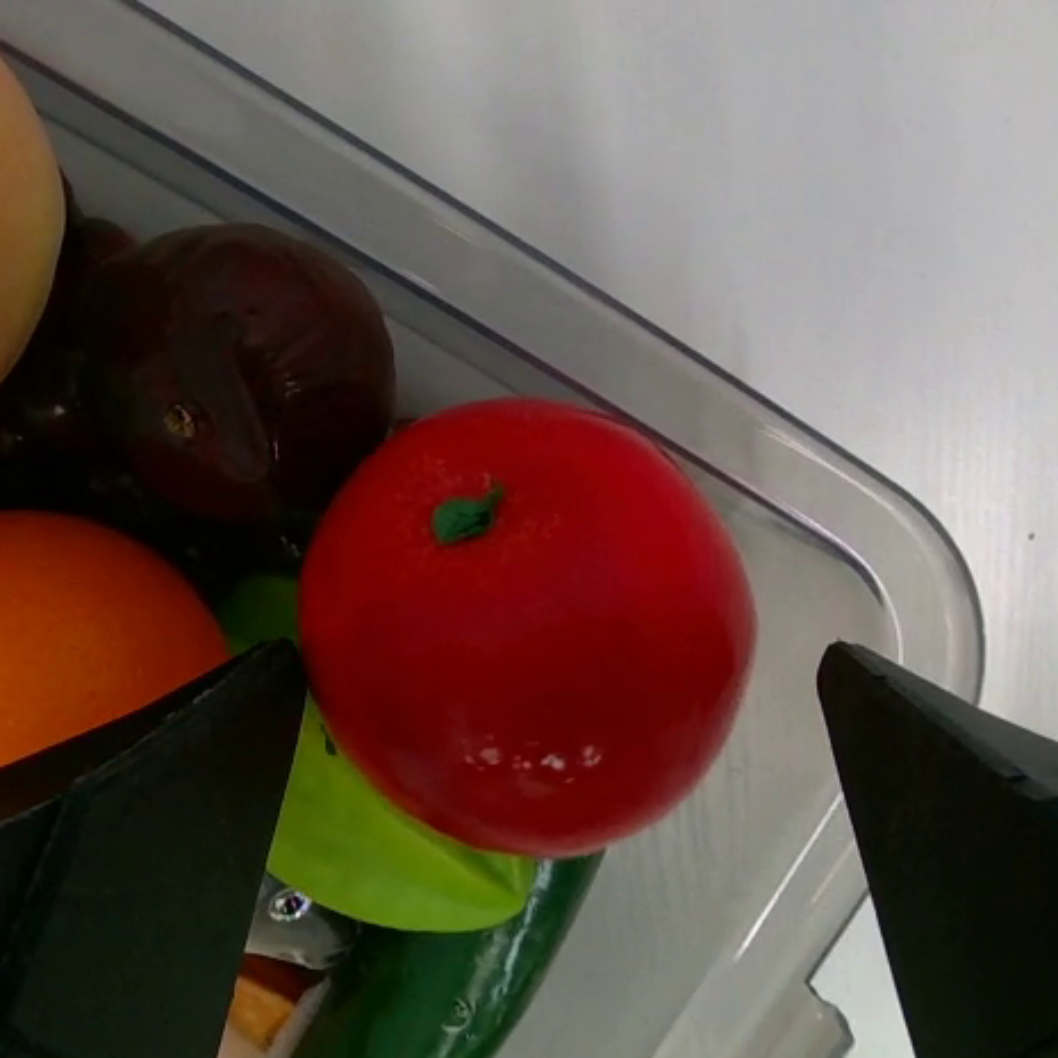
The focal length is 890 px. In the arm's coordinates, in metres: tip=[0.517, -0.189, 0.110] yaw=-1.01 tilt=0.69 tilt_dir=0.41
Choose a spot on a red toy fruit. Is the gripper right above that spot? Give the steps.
Red toy fruit: pixel (526, 620)
Spot straight below the gripper: (567, 669)
Offset right in the picture ≈ -0.008 m
Offset up in the picture ≈ 0.015 m
Picture right, in the arm's axes = (cos(yaw), sin(yaw)) = (cos(-1.01), sin(-1.01)) = (0.532, -0.847)
Picture up, in the arm's axes = (-sin(yaw), cos(yaw)) = (0.847, 0.532)
Move = offset right * picture right + offset up * picture up = -0.008 * (0.532, -0.847) + 0.015 * (0.847, 0.532) = (0.008, 0.015) m
Target = tip + move = (0.517, -0.189) + (0.008, 0.015) = (0.525, -0.174) m
Length of the move = sqrt(0.008^2 + 0.015^2) = 0.017 m
Lined up (within 0.02 m)? 0.017 < 0.02, so yes
